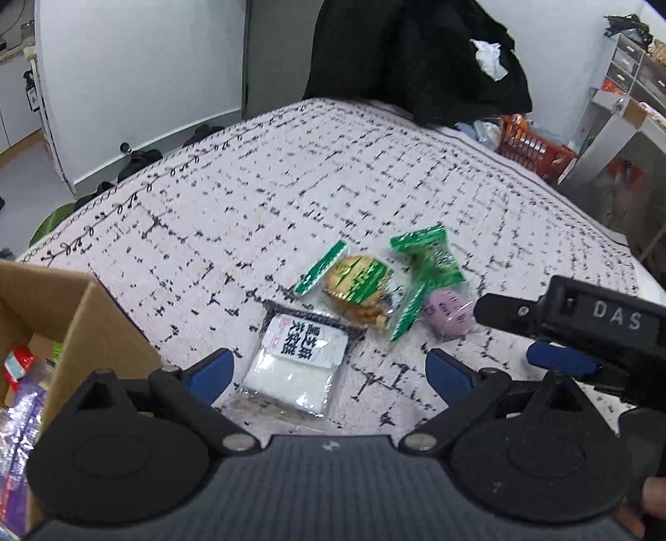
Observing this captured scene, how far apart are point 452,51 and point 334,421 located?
0.566 m

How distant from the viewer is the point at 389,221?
0.947 ft

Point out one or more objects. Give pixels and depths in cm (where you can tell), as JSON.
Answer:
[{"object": "green candy packet", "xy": [428, 259], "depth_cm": 23.1}, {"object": "purple round sweet", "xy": [448, 312], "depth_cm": 20.1}, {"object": "open cardboard box", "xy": [75, 316]}, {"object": "white rice-cake packet", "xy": [296, 360], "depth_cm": 17.6}, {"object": "yellow-green biscuit packet", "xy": [357, 286], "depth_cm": 21.3}, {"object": "black coat", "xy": [416, 58], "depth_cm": 37.8}]

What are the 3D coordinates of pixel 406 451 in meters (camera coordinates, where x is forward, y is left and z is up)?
(0.058, -0.017, -0.038)

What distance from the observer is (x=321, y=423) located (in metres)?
0.169

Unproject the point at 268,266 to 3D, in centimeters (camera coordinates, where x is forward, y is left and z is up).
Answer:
(24.0, 4.8, 0.9)

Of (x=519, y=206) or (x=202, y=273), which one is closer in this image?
(x=202, y=273)

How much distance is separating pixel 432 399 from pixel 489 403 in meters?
0.117

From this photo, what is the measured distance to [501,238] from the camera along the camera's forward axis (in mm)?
294

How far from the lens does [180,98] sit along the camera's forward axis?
1.052 m

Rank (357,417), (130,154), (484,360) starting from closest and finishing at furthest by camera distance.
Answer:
1. (357,417)
2. (484,360)
3. (130,154)

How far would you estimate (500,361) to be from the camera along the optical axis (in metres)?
0.199

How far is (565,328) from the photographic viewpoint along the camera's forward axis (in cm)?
8.9

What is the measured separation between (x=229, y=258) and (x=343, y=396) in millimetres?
140

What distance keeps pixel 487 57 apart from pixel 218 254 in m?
0.606

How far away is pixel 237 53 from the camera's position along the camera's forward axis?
3.661 feet

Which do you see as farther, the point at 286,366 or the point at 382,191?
the point at 382,191

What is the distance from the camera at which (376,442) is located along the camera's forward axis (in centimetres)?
6.1
